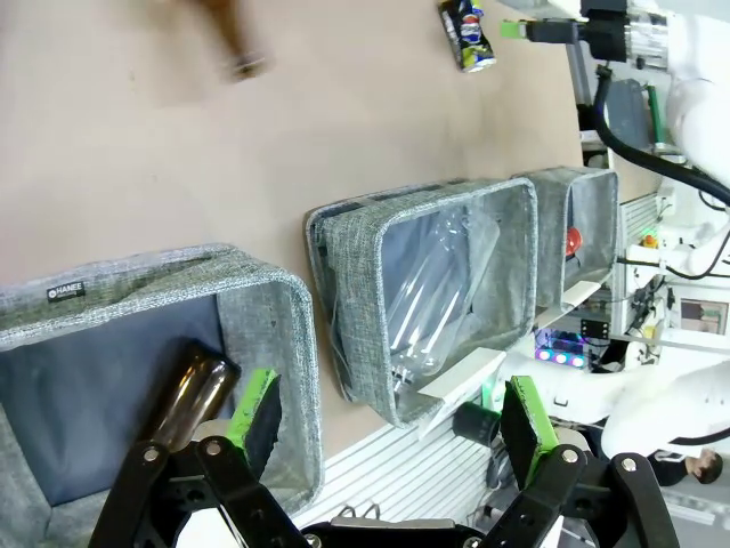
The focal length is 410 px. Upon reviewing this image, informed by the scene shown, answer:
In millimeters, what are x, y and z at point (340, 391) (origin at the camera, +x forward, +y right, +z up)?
(455, -27, -125)

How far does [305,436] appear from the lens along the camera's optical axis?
0.328 metres

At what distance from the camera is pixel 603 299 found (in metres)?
1.800

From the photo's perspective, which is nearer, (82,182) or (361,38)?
(82,182)

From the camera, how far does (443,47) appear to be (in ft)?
1.679

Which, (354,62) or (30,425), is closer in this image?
(30,425)

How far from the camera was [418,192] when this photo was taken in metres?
0.470

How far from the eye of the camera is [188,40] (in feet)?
1.011

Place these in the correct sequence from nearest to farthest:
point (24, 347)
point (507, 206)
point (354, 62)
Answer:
1. point (24, 347)
2. point (354, 62)
3. point (507, 206)

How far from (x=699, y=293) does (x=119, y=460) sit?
2991mm

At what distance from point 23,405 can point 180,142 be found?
26.5cm

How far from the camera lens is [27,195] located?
0.243m

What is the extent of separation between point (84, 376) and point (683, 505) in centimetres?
311.7

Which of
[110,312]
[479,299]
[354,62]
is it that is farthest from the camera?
[479,299]

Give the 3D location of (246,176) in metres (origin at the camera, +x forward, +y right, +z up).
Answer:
(0.364, -0.109, 0.096)

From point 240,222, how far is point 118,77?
0.575ft

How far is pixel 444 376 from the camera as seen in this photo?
0.495 meters

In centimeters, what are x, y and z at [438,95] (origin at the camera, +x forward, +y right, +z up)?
(51.3, 9.9, 24.8)

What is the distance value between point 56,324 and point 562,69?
0.968 m

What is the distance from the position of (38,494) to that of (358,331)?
0.344m

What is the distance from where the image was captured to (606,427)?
69.7 centimetres

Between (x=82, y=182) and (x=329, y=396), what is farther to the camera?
(x=329, y=396)

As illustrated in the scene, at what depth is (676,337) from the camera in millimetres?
1582
